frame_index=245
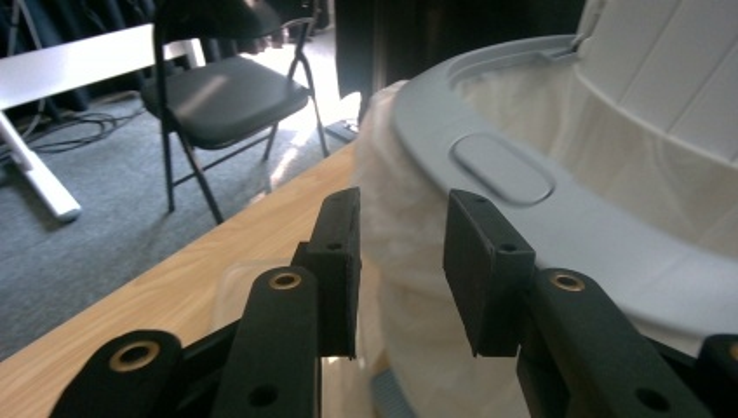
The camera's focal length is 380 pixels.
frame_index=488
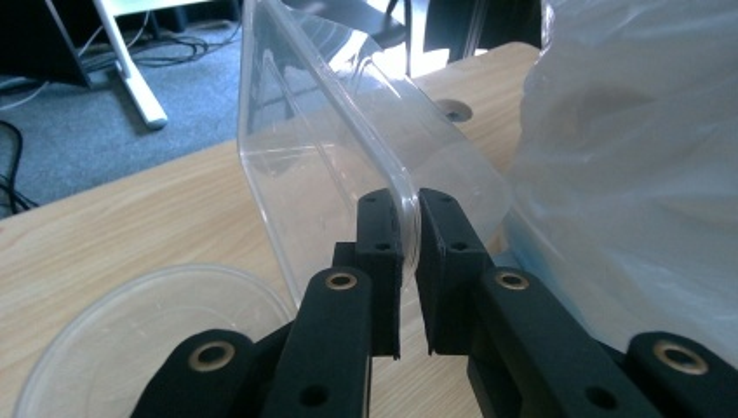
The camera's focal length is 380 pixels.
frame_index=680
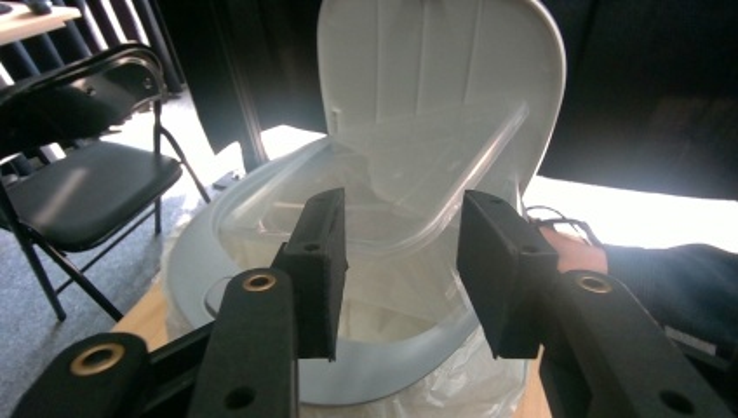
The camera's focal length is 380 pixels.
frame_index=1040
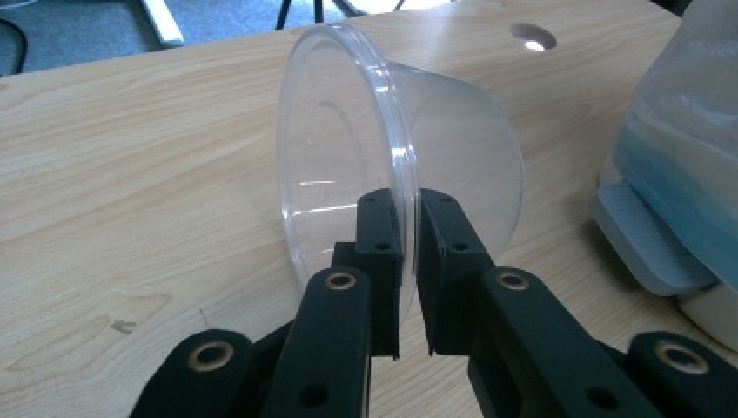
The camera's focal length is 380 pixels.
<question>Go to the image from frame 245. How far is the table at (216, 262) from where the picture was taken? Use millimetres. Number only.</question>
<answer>414</answer>
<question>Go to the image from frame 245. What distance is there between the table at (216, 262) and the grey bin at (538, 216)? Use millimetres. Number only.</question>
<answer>370</answer>
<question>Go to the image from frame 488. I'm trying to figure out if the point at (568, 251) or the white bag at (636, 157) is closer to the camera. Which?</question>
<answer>white bag at (636, 157)</answer>
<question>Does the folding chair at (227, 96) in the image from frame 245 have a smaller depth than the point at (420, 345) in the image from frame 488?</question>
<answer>no</answer>
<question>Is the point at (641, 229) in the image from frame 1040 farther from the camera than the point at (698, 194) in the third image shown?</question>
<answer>no</answer>
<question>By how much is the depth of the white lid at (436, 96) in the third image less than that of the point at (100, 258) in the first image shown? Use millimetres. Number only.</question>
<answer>911</answer>
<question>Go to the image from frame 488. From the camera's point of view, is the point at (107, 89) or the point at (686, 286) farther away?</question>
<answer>point at (107, 89)</answer>
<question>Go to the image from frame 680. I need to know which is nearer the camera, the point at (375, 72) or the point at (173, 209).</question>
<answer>point at (375, 72)</answer>
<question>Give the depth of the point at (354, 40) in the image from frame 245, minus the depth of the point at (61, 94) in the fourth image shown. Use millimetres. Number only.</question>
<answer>1143</answer>
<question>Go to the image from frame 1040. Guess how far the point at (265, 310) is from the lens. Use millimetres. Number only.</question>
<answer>179</answer>
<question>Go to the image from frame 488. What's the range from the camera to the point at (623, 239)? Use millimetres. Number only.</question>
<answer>157</answer>
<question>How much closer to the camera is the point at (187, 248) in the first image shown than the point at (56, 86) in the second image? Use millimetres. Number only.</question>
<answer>1029</answer>
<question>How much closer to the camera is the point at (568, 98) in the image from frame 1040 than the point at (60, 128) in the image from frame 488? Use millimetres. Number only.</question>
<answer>965</answer>
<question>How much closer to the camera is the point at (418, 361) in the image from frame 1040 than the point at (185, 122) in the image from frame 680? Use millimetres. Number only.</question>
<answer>1869</answer>
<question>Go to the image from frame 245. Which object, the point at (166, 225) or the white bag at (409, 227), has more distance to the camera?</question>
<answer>point at (166, 225)</answer>
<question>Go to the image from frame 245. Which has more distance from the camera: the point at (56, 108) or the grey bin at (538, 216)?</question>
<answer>point at (56, 108)</answer>
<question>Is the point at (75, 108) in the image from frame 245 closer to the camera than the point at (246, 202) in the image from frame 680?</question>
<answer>no</answer>
